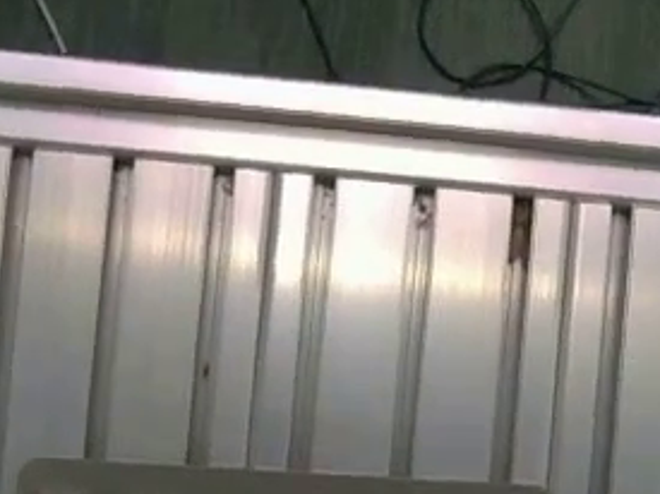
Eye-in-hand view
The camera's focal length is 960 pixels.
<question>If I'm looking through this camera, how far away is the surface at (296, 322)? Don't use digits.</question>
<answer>Thirty-eight centimetres.</answer>
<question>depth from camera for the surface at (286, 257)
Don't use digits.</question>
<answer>Thirty-eight centimetres.</answer>
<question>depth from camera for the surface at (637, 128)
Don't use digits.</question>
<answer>Thirty-nine centimetres.</answer>
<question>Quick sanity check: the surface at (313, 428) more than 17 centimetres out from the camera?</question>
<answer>Yes.</answer>
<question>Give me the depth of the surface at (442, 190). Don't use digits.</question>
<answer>Thirty-eight centimetres.</answer>
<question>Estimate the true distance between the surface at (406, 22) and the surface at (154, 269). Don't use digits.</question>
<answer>Ninety-five centimetres.</answer>
